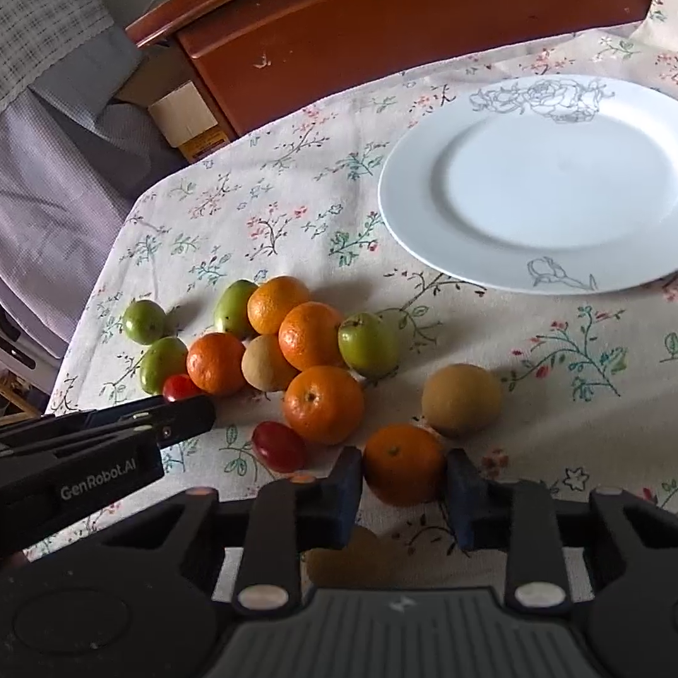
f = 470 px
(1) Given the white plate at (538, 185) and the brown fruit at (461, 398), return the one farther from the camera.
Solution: the white plate
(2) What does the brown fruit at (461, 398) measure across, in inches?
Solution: Around 1.1 in, I'd say.
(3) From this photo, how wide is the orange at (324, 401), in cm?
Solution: 3.1 cm or so.
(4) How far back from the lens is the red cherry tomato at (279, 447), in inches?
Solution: Looks like 7.2 in.
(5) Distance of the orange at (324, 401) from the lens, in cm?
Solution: 17.9 cm.
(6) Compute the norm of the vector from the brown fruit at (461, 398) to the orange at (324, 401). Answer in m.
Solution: Estimated: 0.053 m.
